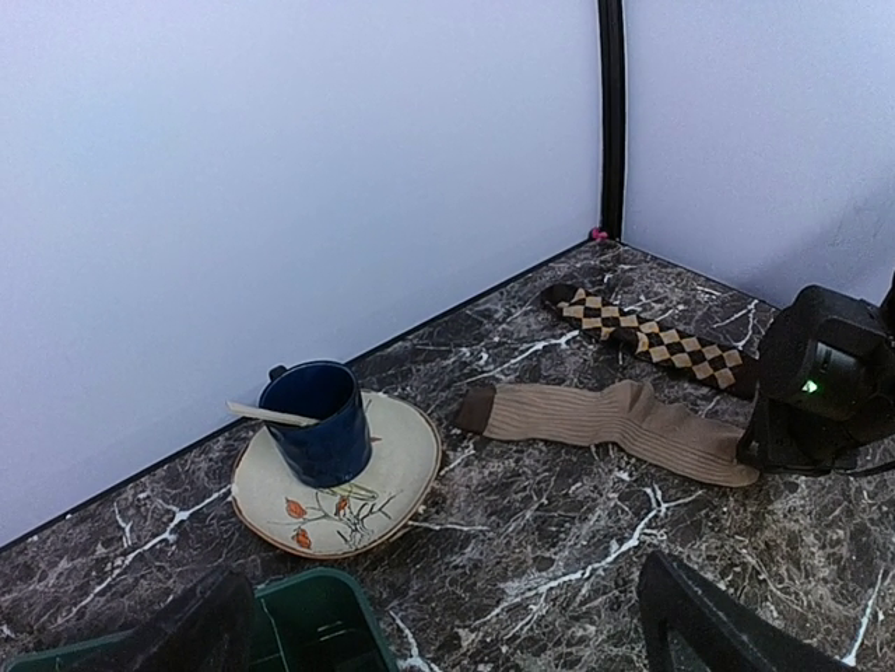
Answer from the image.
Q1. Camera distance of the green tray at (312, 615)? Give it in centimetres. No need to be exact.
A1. Approximately 29 centimetres.

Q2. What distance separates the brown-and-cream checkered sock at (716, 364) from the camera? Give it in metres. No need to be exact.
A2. Approximately 0.49 metres.

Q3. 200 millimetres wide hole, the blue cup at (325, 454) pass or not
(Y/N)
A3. Y.

